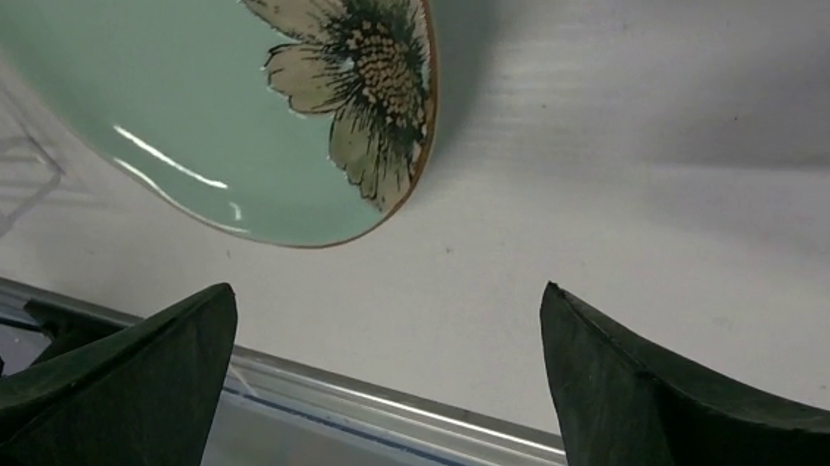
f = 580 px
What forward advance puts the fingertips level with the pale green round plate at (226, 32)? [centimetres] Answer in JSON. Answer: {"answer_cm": 8.9}
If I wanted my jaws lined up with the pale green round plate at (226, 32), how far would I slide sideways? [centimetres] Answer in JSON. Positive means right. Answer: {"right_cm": -5.5}
